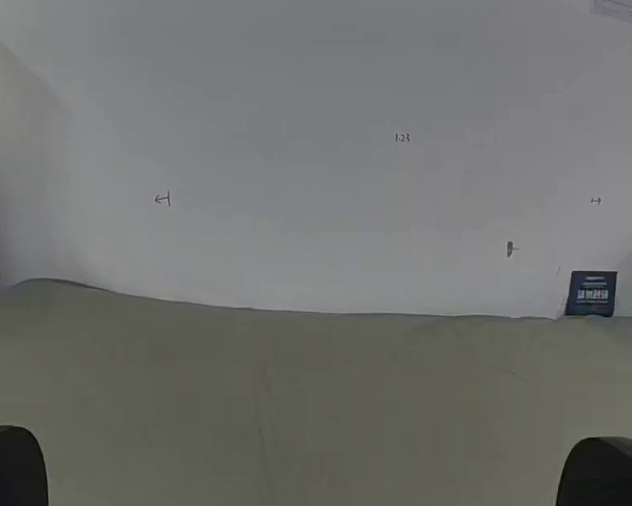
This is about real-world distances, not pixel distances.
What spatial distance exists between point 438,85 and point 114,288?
42.67 inches

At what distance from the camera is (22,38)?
3.578 feet

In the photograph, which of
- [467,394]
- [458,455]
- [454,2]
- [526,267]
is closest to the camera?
[458,455]

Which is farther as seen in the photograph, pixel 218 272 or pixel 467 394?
pixel 218 272

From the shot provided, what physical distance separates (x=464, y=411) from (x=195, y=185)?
0.869 meters

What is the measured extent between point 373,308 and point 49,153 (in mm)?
1051

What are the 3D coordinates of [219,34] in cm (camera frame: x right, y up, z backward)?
(-25.4, 57.5, -109.0)

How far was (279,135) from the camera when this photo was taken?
3.787 feet

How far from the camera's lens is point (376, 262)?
123.0cm

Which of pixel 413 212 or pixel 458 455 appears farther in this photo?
pixel 413 212

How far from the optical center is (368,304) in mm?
1256

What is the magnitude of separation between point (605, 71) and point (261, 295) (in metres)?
1.196

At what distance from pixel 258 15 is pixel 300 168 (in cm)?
42.3

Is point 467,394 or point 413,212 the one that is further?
point 413,212

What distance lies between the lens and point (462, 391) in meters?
0.805

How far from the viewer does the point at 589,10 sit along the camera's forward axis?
3.428 feet

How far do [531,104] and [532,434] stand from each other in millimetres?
873

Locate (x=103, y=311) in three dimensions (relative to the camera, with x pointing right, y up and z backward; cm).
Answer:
(-53.0, -15.1, -105.5)

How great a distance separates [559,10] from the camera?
3.445 ft

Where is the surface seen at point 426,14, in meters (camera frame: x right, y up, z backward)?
(0.293, 0.623, -1.069)

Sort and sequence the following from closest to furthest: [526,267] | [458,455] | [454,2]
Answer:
[458,455], [454,2], [526,267]

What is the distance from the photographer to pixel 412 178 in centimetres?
117.6

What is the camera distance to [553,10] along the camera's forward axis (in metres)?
1.050
